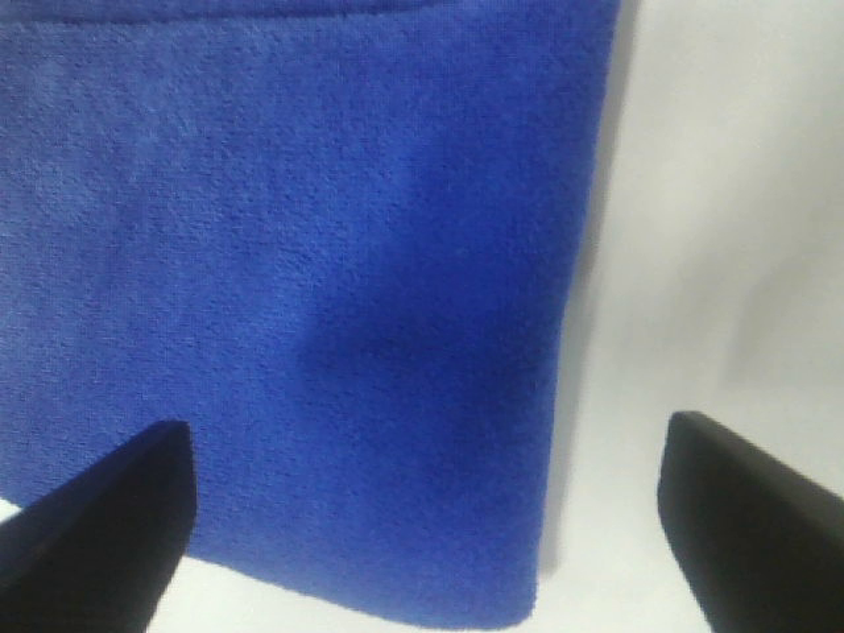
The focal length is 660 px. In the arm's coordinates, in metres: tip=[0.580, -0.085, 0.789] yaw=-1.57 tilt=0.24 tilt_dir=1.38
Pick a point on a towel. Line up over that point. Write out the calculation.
Towel: pixel (303, 264)
Spot straight below the gripper: (445, 407)
Error right in the image ≈ -0.032 m
Error up in the image ≈ 0.029 m
Image right, in the arm's axes = (cos(yaw), sin(yaw)) = (cos(-1.57), sin(-1.57)) = (0.001, -1.000)
Image up, in the arm's axes = (-sin(yaw), cos(yaw)) = (1.000, 0.001)
Move = error right × image right + error up × image up = -0.032 × (0.001, -1.000) + 0.029 × (1.000, 0.001) = (0.029, 0.032) m
Target = tip + move = (0.580, -0.085) + (0.029, 0.032) = (0.609, -0.053) m
Distance to move = √(0.029² + 0.032²) = 0.043 m
Lined up before moving (within 0.02 m)? 0.043 ≥ 0.02, so no
